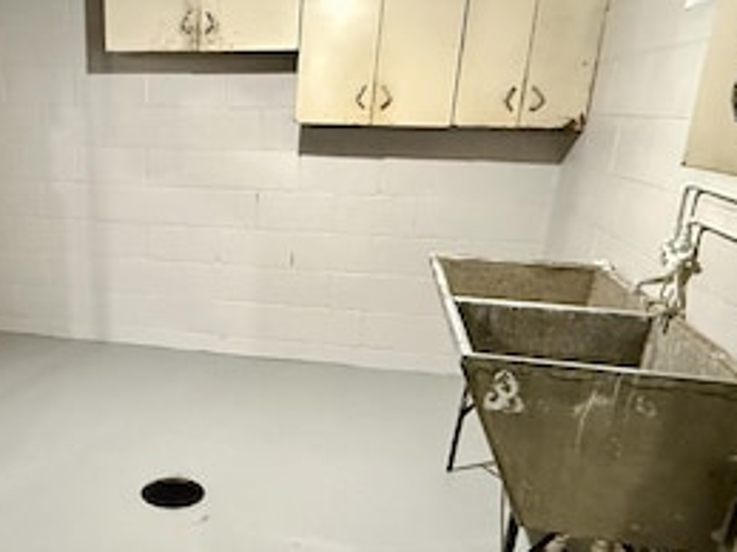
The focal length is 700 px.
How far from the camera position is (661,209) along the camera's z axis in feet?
8.66

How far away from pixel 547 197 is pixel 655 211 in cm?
126

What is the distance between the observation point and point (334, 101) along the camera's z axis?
353 centimetres

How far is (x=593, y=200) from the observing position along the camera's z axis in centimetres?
334

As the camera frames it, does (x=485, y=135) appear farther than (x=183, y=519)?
Yes

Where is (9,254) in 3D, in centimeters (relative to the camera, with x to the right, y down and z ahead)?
(-223, -15, 399)

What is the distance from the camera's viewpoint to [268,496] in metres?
2.63

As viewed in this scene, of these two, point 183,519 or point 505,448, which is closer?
point 505,448

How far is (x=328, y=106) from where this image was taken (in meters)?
3.53

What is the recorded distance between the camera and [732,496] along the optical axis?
5.76ft

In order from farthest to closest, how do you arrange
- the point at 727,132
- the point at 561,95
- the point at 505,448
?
the point at 561,95 > the point at 505,448 > the point at 727,132

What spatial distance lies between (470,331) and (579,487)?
28.9 inches

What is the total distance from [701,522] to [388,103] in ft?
7.62

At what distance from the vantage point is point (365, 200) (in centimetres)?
393

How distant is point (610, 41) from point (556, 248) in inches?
37.3

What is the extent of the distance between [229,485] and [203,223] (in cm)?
176

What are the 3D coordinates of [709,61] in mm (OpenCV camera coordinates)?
(538, -349, 1428)

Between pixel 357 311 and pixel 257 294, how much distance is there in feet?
1.87

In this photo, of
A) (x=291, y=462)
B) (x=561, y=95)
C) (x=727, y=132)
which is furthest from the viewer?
(x=561, y=95)

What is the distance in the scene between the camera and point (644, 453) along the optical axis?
1732 millimetres

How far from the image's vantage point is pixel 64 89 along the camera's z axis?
12.4 ft

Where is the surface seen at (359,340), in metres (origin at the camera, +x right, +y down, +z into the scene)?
(-0.10, 0.38, 4.08)
